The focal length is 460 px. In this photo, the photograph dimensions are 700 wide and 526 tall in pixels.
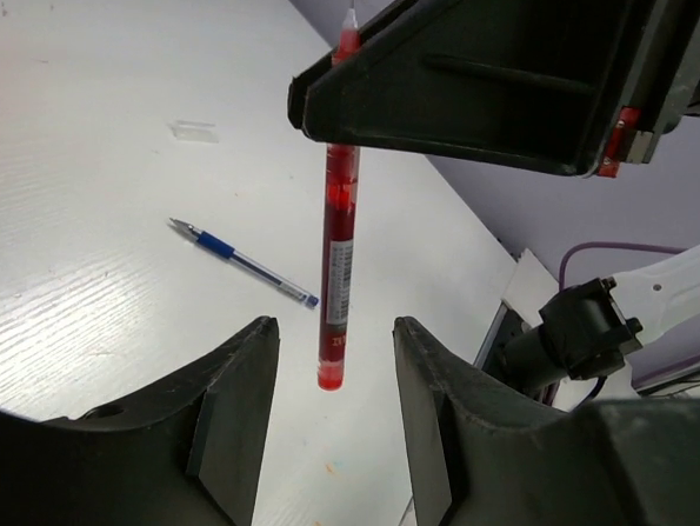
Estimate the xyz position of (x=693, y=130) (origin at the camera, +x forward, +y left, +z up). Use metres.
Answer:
(0.599, -0.451, 0.174)

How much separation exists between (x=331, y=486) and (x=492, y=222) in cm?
57.1

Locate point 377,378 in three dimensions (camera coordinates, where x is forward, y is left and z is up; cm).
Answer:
(40.1, -2.4, -10.1)

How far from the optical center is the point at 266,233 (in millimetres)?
417

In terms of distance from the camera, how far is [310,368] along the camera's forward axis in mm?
362

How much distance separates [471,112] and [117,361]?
0.250 m

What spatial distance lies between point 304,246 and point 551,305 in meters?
0.256

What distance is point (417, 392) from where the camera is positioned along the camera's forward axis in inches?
3.76

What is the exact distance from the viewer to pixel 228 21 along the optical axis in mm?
580

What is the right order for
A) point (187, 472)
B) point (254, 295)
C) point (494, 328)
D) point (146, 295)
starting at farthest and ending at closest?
point (494, 328) → point (254, 295) → point (146, 295) → point (187, 472)

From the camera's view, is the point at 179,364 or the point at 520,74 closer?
the point at 520,74

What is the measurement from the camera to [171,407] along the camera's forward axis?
0.074m

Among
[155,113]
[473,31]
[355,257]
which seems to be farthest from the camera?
[355,257]

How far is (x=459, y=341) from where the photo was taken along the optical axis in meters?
0.508

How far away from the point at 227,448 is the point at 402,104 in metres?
0.095

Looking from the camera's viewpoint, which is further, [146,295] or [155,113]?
[155,113]

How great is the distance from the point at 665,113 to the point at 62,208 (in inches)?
13.17

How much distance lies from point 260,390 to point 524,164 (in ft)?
0.319

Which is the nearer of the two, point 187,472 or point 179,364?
point 187,472

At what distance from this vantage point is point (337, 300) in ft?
0.479

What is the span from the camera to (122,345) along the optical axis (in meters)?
0.284

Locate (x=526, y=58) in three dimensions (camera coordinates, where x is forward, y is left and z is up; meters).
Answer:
(0.130, -0.050, 0.058)

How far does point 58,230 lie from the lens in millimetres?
299
